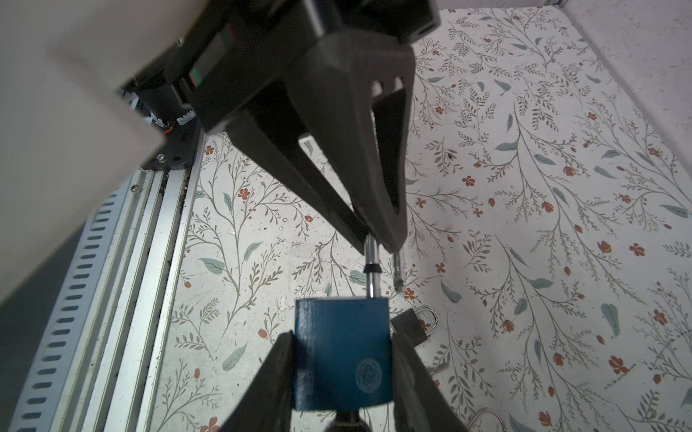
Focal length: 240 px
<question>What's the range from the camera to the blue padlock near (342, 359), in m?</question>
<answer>0.085 m.</answer>
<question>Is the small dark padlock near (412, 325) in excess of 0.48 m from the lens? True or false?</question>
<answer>False.</answer>
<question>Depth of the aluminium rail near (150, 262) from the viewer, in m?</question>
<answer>0.291 m.</answer>
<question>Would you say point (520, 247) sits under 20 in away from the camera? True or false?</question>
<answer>True.</answer>
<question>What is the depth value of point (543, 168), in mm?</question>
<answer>352 mm.</answer>
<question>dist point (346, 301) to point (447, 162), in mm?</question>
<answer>318 mm.</answer>
